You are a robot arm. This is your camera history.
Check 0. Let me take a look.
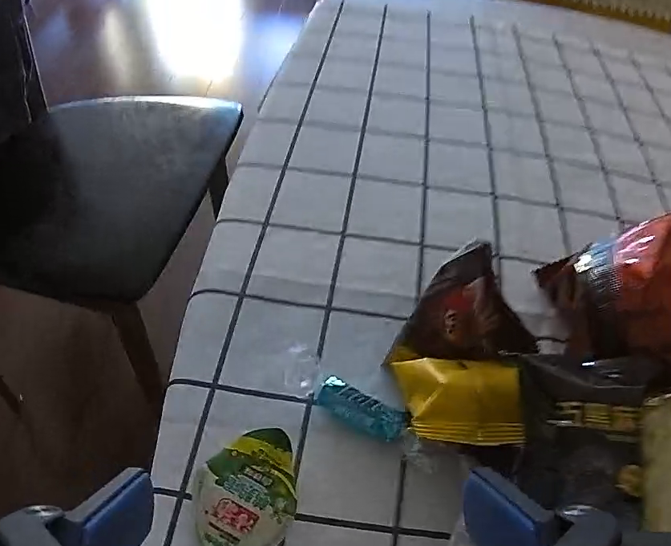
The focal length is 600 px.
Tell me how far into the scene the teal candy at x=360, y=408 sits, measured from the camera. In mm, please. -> 207 millimetres.
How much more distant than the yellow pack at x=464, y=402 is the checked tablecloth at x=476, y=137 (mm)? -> 158 millimetres.
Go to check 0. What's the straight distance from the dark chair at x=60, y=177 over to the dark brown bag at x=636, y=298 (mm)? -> 763 millimetres.
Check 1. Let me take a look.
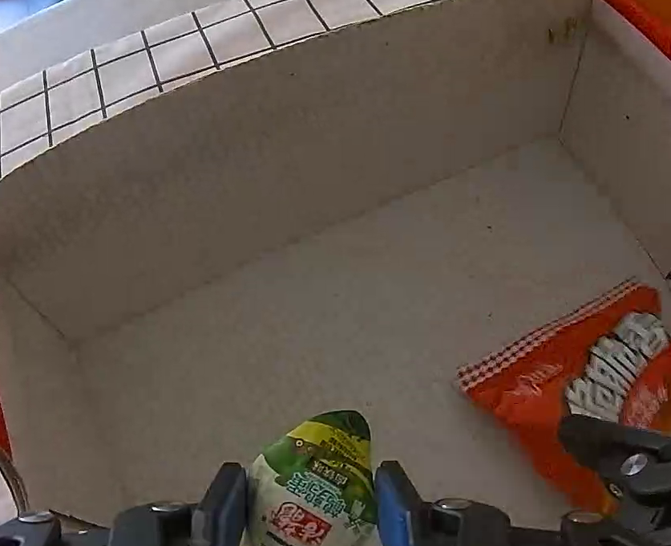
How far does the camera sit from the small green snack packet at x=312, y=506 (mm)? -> 130 millimetres.
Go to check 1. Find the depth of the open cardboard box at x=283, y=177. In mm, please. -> 239 millimetres.
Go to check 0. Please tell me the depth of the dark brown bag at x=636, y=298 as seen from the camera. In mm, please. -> 192 millimetres.
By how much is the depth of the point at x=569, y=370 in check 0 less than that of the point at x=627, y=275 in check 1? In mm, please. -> 86 millimetres.
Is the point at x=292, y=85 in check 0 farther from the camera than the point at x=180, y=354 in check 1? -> Yep.
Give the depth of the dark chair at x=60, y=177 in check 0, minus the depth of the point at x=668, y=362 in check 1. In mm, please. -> 560 millimetres.
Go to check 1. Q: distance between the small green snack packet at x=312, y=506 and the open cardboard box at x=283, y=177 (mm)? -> 143 millimetres.
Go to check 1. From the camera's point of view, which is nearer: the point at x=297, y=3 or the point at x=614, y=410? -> The point at x=614, y=410.
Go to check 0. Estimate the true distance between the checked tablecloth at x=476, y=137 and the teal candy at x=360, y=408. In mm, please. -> 204 millimetres.
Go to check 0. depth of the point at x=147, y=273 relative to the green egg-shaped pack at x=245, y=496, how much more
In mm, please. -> 482 millimetres.
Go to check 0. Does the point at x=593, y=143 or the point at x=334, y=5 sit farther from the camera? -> The point at x=334, y=5.
